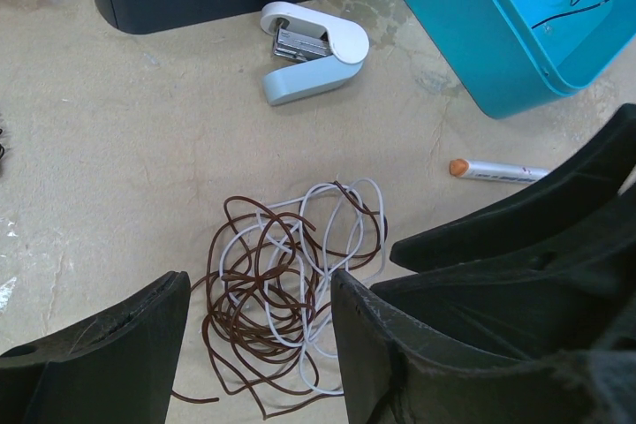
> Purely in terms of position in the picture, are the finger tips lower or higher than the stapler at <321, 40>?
In the picture, the finger tips appear lower than the stapler at <321, 40>.
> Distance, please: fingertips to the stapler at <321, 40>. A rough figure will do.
Looks like 0.16 metres.
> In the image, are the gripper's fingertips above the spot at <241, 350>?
Yes.
